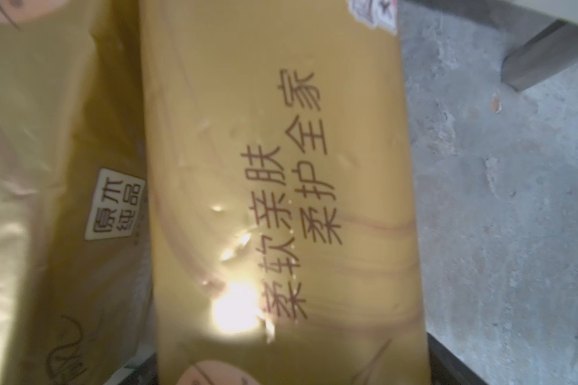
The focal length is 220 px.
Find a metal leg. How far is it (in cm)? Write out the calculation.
Location: (565, 42)
Edges: (543, 30), (564, 68)
Apparent size = sqrt((564 - 543)**2 + (68 - 30)**2) = 43 px
Actual size ~ 2.2 cm
Distance = focal length * actual size / apparent size = 220 * 2.2 / 43 = 11.3 cm
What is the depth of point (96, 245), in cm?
8.4
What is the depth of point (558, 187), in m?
0.146
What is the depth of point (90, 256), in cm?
8.2
